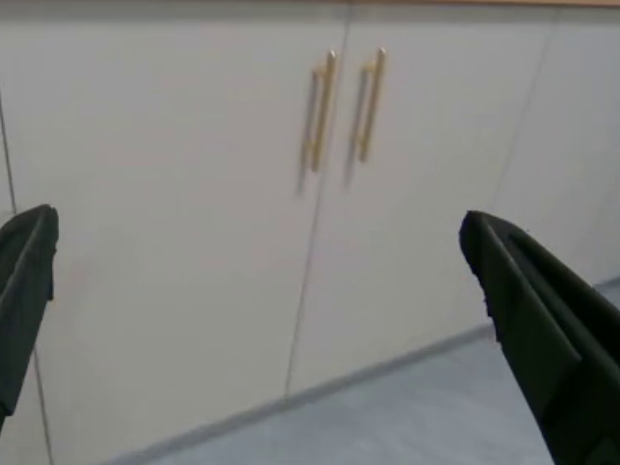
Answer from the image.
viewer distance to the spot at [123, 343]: 68.5 centimeters
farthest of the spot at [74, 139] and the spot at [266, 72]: The spot at [266, 72]
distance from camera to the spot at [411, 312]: 109.9 centimeters
